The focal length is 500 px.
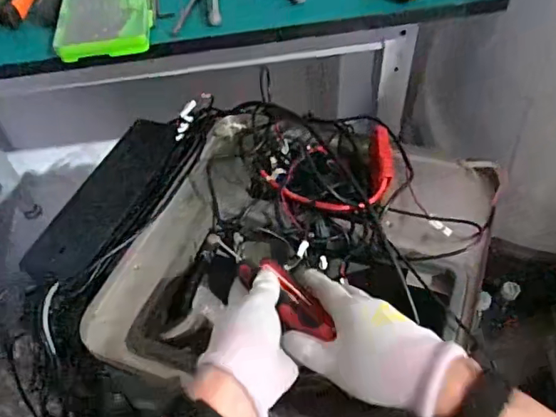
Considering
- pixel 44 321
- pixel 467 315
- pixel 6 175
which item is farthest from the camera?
pixel 6 175

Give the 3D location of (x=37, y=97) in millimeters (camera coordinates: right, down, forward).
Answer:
(-640, -286, 1363)

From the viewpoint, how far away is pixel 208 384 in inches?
12.73

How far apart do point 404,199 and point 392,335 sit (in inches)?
11.95

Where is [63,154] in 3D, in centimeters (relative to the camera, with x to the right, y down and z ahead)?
(-62.4, -14.9, 146.8)

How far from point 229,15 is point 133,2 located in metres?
0.11

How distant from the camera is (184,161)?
2.101ft

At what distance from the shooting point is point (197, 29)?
22.72 inches

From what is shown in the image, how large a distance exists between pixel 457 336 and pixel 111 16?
0.49 meters

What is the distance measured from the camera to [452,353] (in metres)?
0.32

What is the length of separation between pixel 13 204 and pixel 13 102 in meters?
0.29

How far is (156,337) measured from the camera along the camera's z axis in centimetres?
49.9

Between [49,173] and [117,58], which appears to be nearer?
[117,58]

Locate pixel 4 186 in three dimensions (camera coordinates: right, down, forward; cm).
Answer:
(-75.7, -5.4, 138.7)

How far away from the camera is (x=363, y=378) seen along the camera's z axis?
13.28 inches

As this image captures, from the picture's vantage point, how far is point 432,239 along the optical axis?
1.821 ft

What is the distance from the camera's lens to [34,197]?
1.45 m

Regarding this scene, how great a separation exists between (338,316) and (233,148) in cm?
31.7

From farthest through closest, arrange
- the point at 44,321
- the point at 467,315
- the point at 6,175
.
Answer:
the point at 6,175 → the point at 44,321 → the point at 467,315

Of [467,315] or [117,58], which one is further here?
[117,58]

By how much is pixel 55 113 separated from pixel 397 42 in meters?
1.07

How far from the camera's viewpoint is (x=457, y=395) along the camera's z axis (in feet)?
0.98
